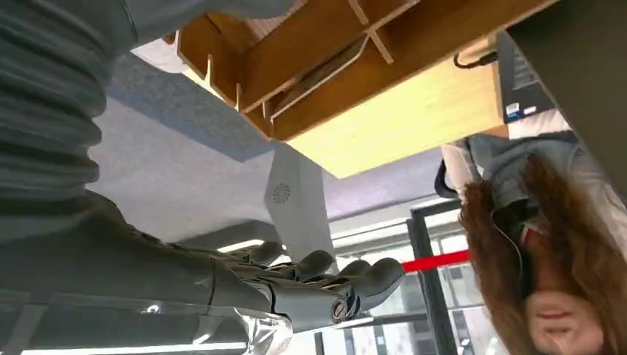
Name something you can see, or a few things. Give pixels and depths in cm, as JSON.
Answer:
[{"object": "wooden box", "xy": [296, 60], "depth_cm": 20.5}]

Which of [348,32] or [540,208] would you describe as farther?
[540,208]

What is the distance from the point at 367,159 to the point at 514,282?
14.77 inches

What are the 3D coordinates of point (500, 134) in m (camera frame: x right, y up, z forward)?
(0.380, 0.091, 0.646)

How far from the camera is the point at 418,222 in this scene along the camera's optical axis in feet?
11.96

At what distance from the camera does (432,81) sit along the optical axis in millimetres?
406

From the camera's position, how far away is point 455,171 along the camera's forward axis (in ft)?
2.88

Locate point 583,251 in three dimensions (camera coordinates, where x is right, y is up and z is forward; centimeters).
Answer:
(47.9, -12.6, 56.2)

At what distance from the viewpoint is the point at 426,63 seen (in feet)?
0.58

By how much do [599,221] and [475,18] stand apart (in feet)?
1.98

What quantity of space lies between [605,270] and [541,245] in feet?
0.33

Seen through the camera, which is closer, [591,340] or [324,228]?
[591,340]

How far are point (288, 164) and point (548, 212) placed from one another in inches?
40.40

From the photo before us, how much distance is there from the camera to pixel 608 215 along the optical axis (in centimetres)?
56.3

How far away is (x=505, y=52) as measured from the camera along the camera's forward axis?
35.5 cm

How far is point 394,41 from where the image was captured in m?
0.20

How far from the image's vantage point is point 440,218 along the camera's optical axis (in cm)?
356.9
